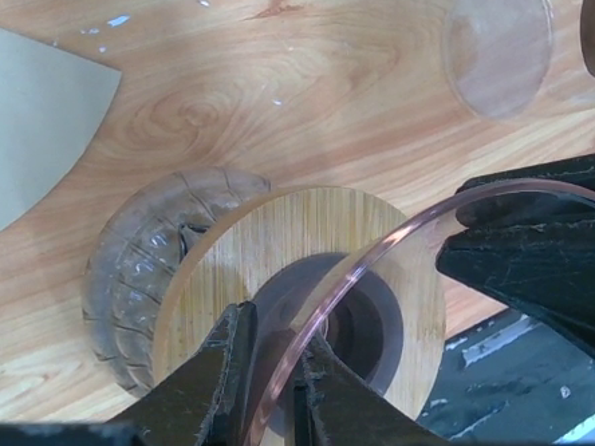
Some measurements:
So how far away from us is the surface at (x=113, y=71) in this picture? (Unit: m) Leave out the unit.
0.233
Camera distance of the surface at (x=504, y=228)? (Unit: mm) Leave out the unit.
124
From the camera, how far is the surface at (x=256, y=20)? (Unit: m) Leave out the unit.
0.262
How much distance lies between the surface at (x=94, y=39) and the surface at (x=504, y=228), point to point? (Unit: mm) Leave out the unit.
180
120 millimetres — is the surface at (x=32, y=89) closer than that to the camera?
Nope.
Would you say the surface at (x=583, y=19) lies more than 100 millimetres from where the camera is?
Yep.
